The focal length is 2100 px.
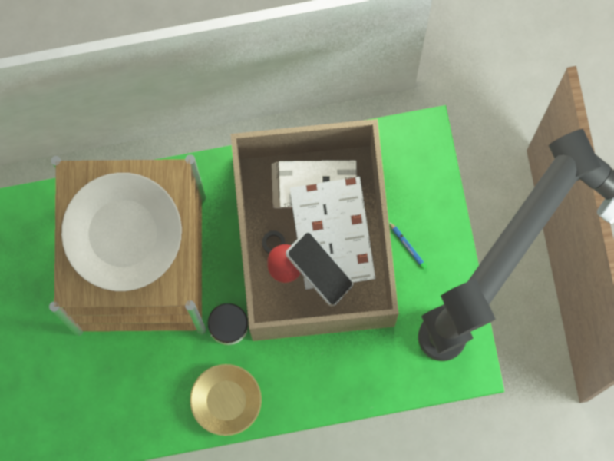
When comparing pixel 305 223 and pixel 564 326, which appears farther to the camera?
pixel 564 326

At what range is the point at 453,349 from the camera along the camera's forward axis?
172.06 inches

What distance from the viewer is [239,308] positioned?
14.395 ft

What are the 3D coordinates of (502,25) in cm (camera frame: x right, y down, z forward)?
(49.4, -51.8, 530.5)

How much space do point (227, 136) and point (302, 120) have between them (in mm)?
191

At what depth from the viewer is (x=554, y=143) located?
13.688 feet

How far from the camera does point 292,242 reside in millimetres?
4441

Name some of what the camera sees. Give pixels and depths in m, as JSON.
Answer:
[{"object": "marker", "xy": [408, 247], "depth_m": 4.429}]

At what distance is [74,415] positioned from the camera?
4.39 meters

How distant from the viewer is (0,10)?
209.39 inches

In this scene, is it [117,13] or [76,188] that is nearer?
[76,188]

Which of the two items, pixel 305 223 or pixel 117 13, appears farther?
pixel 117 13

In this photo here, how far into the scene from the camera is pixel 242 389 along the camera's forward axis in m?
4.39

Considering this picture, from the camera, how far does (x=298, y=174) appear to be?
4.29 meters

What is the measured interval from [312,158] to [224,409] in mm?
566

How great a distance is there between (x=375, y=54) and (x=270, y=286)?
71.9 cm

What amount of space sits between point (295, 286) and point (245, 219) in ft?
0.60

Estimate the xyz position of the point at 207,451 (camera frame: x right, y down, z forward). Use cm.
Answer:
(-24.3, 54.0, 513.5)
